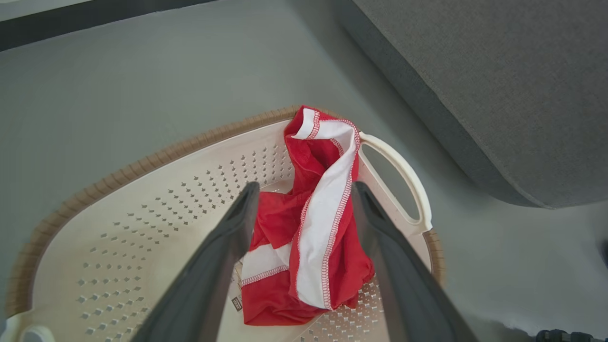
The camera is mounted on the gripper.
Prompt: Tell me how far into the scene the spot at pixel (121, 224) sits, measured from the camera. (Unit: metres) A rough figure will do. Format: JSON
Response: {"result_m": 0.20}

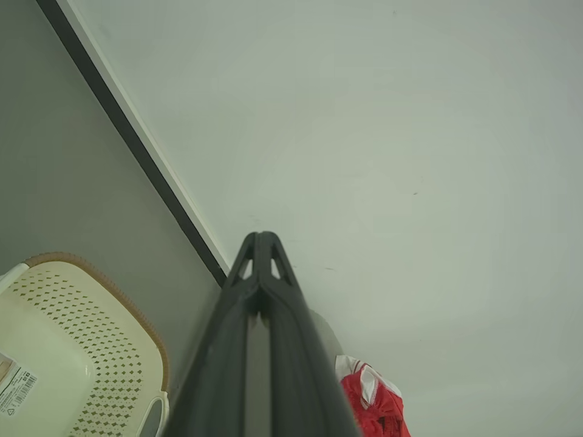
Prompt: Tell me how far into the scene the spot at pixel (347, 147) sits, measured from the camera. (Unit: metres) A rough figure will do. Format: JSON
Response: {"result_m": 0.64}

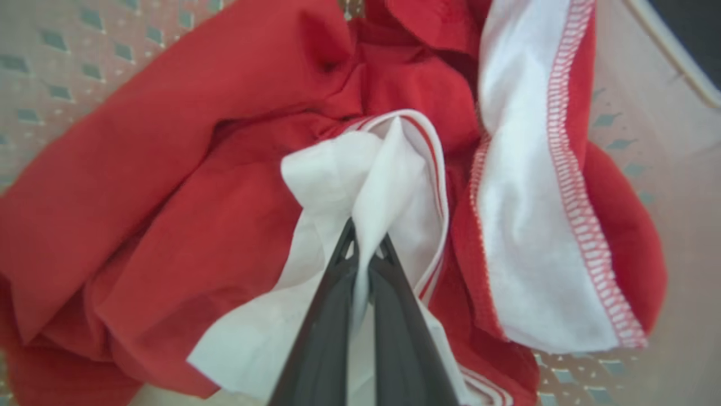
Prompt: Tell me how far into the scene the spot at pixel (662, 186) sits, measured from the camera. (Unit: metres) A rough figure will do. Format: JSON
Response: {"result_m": 0.11}

